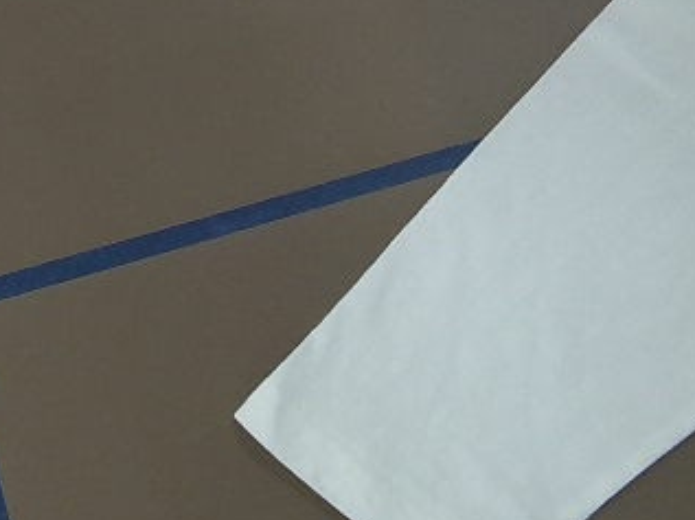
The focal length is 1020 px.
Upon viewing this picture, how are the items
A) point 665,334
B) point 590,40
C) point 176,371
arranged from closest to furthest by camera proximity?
point 176,371, point 665,334, point 590,40

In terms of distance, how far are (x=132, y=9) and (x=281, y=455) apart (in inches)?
8.04

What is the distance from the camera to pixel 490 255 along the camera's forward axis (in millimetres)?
443

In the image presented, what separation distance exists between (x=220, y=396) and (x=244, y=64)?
0.146 meters

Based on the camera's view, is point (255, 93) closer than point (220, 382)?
No

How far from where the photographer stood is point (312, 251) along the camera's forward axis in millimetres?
432

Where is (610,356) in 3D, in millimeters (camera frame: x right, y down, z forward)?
(110, 41, 439)

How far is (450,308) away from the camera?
0.434 metres

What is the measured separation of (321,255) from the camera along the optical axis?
43.3 centimetres

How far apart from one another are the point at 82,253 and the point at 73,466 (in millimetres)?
87

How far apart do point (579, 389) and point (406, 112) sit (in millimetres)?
139

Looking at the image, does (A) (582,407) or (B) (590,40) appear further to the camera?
(B) (590,40)

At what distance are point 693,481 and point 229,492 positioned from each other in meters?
0.192

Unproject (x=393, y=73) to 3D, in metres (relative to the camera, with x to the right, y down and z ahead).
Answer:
(0.020, -0.082, 0.458)

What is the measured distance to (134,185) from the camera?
1.401 feet

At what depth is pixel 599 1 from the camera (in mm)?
482

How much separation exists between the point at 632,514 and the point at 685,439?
39mm

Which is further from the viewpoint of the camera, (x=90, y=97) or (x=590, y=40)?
(x=590, y=40)

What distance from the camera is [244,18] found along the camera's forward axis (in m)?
0.453

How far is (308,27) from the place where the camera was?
45.7cm

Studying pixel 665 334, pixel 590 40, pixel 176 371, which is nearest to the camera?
pixel 176 371

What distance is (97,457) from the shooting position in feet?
1.306

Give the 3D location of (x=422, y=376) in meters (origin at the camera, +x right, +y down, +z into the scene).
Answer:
(0.031, 0.048, 0.425)
